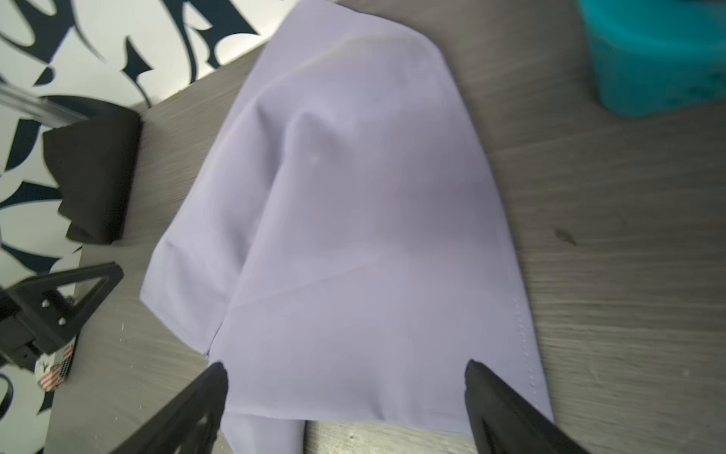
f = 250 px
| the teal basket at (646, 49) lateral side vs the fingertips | right |
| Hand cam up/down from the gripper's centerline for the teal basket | up |
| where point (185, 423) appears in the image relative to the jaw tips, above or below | below |
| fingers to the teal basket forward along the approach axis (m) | 0.025 |
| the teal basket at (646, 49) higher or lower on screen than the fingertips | higher |
